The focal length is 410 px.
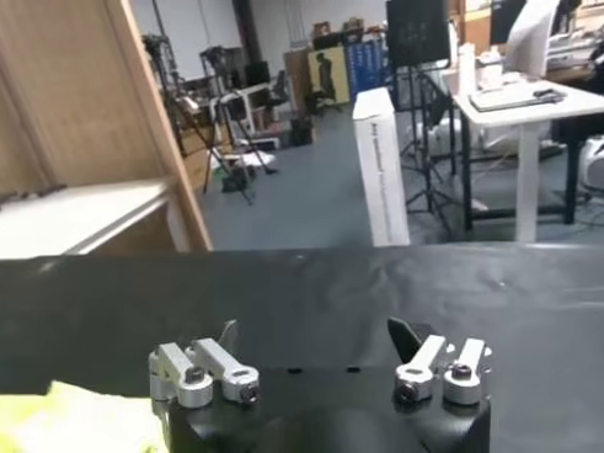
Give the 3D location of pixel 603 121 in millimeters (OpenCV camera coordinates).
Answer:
(2198, -766, 2978)

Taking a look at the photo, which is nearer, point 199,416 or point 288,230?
point 199,416

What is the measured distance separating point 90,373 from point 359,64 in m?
6.74

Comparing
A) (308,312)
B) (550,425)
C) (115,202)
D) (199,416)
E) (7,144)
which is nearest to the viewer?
(199,416)

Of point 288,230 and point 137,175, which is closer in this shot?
point 137,175

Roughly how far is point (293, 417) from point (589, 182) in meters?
2.77

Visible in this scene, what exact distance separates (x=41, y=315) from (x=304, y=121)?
484.0 centimetres

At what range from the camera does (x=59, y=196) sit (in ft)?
4.75

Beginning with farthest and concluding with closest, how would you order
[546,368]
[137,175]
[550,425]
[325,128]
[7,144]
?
1. [325,128]
2. [7,144]
3. [137,175]
4. [546,368]
5. [550,425]

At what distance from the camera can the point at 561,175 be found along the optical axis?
2702 mm

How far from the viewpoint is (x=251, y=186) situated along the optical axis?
3.93 metres

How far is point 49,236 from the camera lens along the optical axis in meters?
1.03

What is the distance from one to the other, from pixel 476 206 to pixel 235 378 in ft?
7.97

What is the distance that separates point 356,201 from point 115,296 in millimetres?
2539

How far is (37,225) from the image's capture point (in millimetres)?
1148

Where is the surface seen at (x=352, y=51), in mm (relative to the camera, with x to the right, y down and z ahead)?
(793, -2762, 6427)

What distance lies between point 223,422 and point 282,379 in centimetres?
3.2

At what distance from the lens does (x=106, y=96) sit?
5.136 ft

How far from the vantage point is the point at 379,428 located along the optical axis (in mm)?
130

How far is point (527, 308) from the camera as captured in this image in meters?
0.43

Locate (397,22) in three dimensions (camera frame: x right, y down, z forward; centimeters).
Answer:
(46.8, -99.3, 199.1)

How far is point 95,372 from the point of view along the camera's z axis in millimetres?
469
